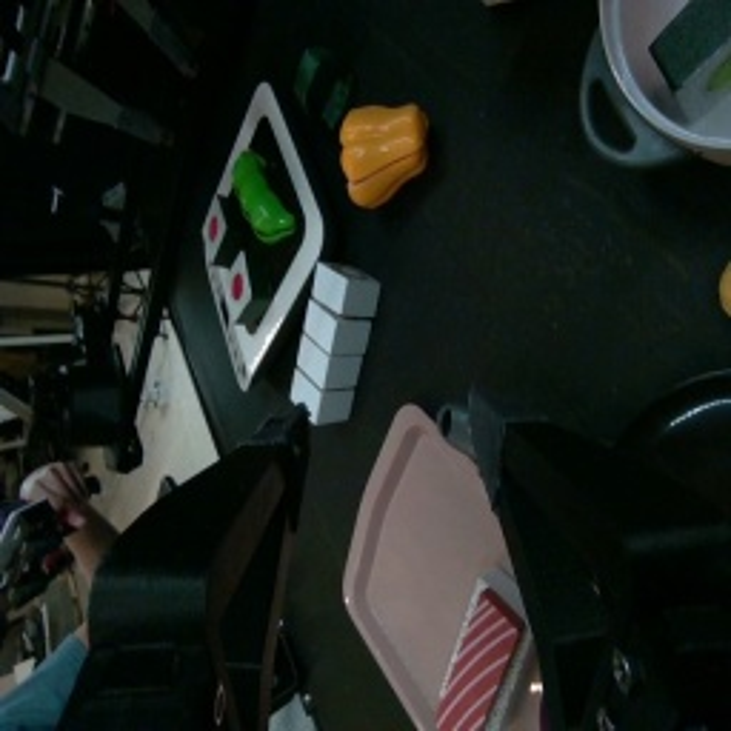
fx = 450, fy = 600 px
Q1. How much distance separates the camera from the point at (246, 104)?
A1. 51.4 cm

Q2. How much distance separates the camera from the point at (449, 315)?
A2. 31.4 cm

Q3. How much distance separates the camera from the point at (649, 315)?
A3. 22.5 cm

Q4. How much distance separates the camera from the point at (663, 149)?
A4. 19.3 cm

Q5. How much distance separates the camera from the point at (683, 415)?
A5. 20.0 cm

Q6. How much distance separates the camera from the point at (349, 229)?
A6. 38.7 cm

